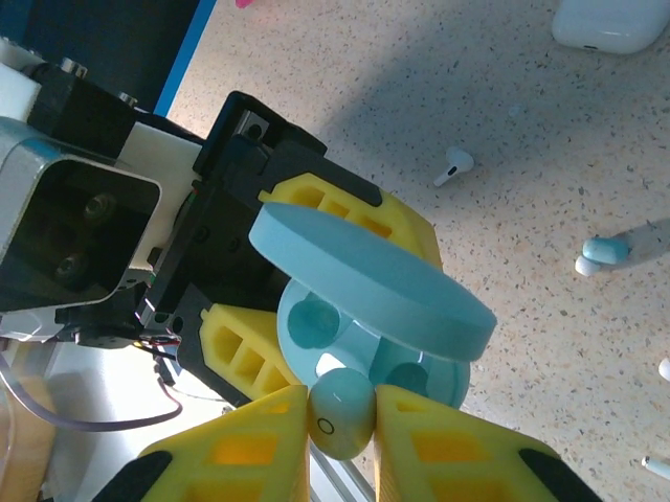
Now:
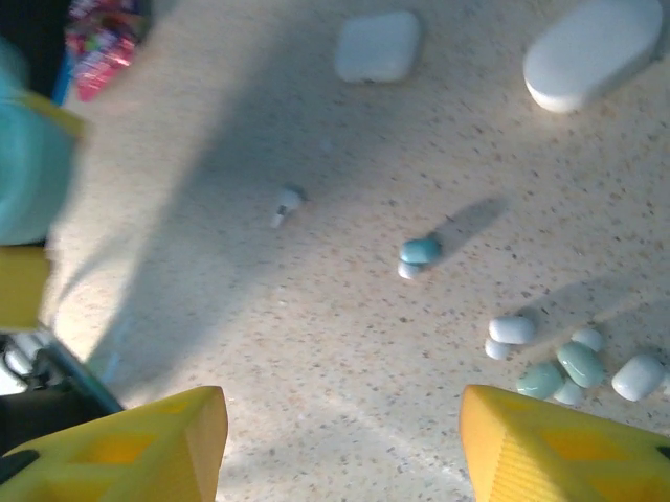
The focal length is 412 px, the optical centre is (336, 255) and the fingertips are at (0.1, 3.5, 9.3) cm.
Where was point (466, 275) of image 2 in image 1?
[653, 288]
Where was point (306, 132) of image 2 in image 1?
[493, 90]
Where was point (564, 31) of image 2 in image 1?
out of view
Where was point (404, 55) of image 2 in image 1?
[646, 26]
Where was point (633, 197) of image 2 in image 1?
out of view
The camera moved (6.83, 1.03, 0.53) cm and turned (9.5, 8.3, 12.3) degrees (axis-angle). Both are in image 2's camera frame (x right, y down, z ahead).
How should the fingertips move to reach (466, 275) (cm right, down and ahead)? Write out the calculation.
Match in image 1: (653, 288)
Lens distortion: small
With the camera's turn undone = (653, 288) rotated by (-9.5, -8.3, -12.3) degrees = (577, 294)
Disparity in x = 577 − 466 = 111 px
Pixels from centre = 577 − 336 = 241 px
Depth = (focal length × move right − pixels from centre × move ahead) ÷ disparity = (412 × 6.83 − 241 × 0.53) ÷ 111 = (2813.96 − 127.73) ÷ 111 = 2686.23 ÷ 111 = 24.2 cm
Right of the camera = (x − centre x) × depth ÷ focal length = (466 − 336) × 24.2 ÷ 412 = 7.6 cm
Down from the camera = (y − centre y) × depth ÷ focal length = (275 − 255) × 24.2 ÷ 412 = 1.2 cm
From the fingertips = (right, down, depth) − fingertips = (7.6, 1.2, 24.2) − (0.1, 3.5, 9.3) = (7.5, -2.3, 14.9) cm
Between the fingers? no
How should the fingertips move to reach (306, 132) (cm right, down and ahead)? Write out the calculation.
Match in image 1: (493, 90)
Lens distortion: small
With the camera's turn undone = (493, 90) rotated by (-9.5, -8.3, -12.3) degrees = (394, 149)
Disparity in x = 394 − 306 = 88 px
Pixels from centre = 394 − 336 = 58 px
Depth = (focal length × move right − pixels from centre × move ahead) ÷ disparity = (412 × 6.83 − 58 × 0.53) ÷ 88 = (2813.96 − 30.74) ÷ 88 = 2783.22 ÷ 88 = 31.6 cm
Right of the camera = (x − centre x) × depth ÷ focal length = (306 − 336) × 31.6 ÷ 412 = -2.3 cm
Down from the camera = (y − centre y) × depth ÷ focal length = (132 − 255) × 31.6 ÷ 412 = -9.4 cm
From the fingertips = (right, down, depth) − fingertips = (-2.3, -9.4, 31.6) − (0.1, 3.5, 9.3) = (-2.4, -12.9, 22.3) cm
Between the fingers? no
